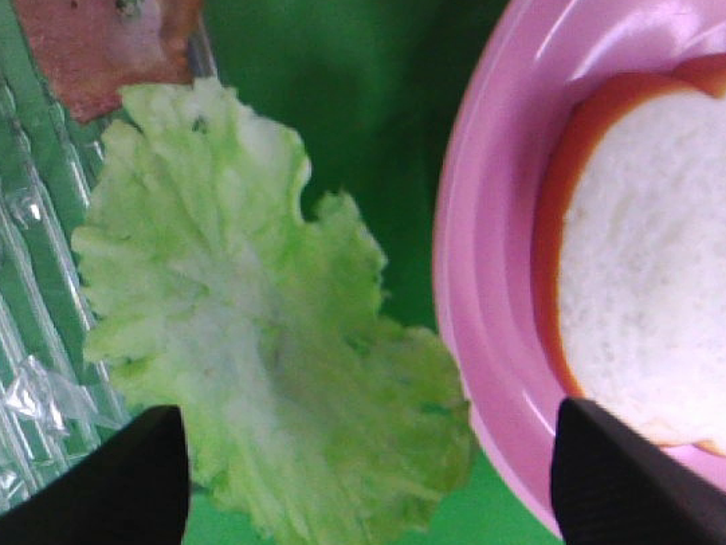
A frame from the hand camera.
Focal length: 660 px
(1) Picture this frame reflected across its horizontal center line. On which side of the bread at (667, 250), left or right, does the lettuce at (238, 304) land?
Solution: Left
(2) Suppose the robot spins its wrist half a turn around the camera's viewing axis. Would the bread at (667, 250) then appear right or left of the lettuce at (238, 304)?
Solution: Left
